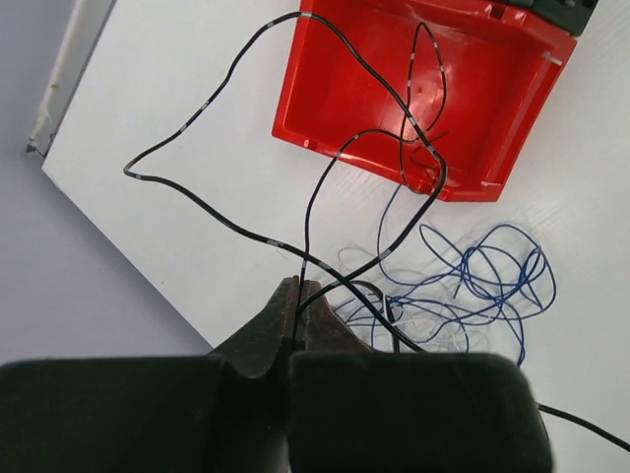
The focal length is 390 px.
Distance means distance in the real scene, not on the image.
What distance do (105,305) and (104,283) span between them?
0.105 ft

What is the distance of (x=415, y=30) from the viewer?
30.1 centimetres

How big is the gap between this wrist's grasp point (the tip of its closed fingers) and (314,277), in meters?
0.271

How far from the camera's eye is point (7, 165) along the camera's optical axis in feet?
1.597

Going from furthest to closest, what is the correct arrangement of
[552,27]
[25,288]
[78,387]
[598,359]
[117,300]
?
1. [117,300]
2. [25,288]
3. [598,359]
4. [552,27]
5. [78,387]

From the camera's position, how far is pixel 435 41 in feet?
0.980

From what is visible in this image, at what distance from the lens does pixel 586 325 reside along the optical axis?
0.342 m

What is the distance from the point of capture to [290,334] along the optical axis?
0.089 metres

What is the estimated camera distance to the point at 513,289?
1.156 ft

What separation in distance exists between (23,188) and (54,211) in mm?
45

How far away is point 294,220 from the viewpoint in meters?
0.403

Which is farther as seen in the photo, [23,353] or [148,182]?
[148,182]

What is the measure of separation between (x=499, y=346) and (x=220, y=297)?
31.7cm

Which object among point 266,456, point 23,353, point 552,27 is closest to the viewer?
point 266,456

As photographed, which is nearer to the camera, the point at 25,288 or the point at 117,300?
the point at 25,288

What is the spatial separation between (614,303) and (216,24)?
0.434 m

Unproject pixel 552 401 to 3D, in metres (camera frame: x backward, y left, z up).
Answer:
(-0.380, -0.234, -0.159)

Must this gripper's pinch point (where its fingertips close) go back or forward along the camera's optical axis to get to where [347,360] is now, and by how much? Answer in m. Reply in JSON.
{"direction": "back", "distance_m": 0.116}

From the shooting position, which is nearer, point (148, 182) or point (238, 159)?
point (238, 159)

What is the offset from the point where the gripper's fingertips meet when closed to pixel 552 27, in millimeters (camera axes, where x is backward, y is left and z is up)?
(-81, -148, 146)

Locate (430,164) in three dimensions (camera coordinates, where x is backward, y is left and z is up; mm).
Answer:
(-321, -94, 65)

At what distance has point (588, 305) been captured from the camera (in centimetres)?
33.6

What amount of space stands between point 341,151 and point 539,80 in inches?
5.56

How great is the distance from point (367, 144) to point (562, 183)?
0.162 m

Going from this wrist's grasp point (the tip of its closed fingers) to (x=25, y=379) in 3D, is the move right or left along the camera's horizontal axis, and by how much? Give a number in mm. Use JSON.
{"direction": "left", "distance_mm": 19}

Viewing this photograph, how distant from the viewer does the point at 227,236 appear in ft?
1.439

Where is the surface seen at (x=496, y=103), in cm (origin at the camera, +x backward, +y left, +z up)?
(-29.9, -14.0, 10.8)
